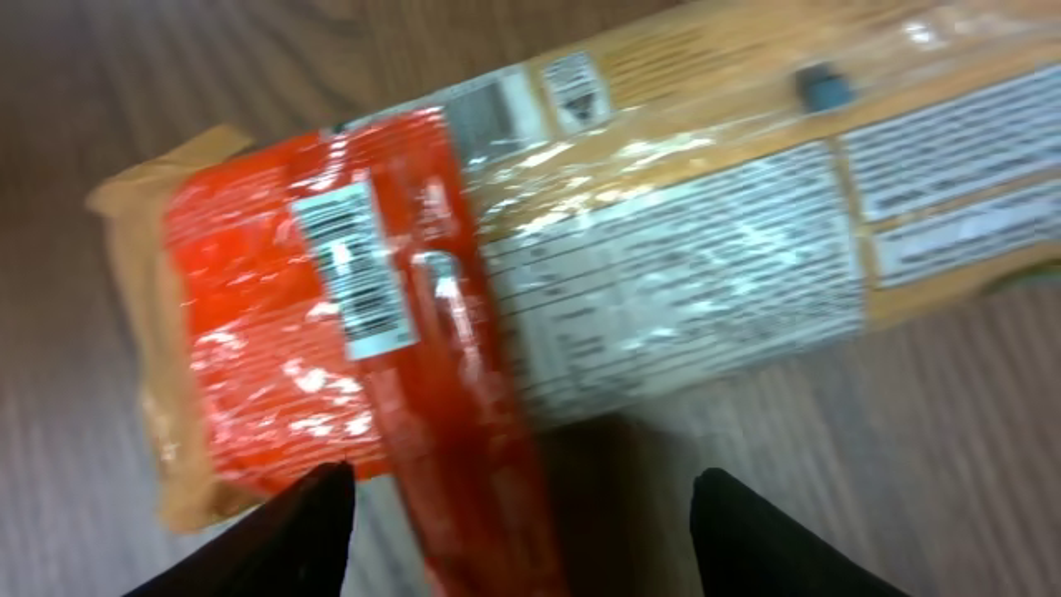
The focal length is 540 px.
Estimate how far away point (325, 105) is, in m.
0.156
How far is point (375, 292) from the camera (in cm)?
10.4
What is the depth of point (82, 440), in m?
0.149
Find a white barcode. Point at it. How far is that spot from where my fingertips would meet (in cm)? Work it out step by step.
Where the fingertips would meet: at (524, 493), depth ≈ 9.5 cm
White barcode: at (337, 214), depth ≈ 10.9 cm
Ahead = object depth - fingertip depth = 10.9 - 9.5 = 1.4 cm
Right of the fingertips ≈ -3.8 cm
Down from the fingertips ≈ -5.1 cm
Total distance = √(ahead² + right² + down²) = √(1.4² + (-3.8)² + (-5.1)²) = 6.5 cm
